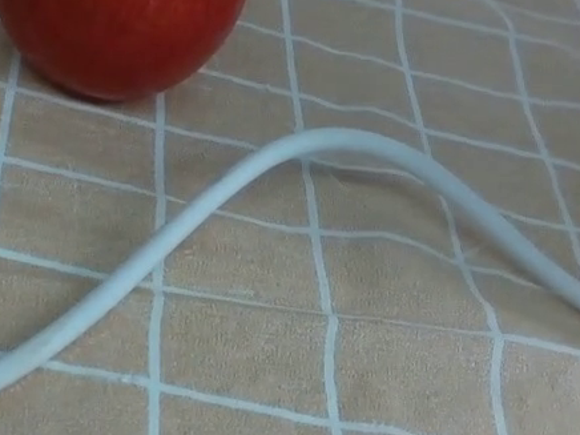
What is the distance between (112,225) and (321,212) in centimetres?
6.6

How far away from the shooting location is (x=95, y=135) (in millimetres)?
326

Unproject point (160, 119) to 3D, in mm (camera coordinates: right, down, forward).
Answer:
(-37, -28, 344)

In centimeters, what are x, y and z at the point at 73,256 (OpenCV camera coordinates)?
(-5.2, 0.9, 28.5)

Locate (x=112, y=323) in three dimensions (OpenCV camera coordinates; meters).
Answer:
(-0.040, 0.024, 0.267)

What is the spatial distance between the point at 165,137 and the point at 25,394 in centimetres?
11.5

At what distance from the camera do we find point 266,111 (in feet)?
1.217

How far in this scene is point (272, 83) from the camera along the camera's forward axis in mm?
385

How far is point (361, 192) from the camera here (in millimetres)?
356

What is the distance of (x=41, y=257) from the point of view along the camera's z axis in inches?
11.00

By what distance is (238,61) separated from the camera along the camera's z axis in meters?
0.386

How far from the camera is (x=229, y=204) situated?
0.321 metres

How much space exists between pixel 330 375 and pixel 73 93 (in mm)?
114

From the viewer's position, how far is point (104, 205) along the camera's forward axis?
304mm

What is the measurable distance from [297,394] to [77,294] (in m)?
0.056

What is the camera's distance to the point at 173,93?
14.01 inches
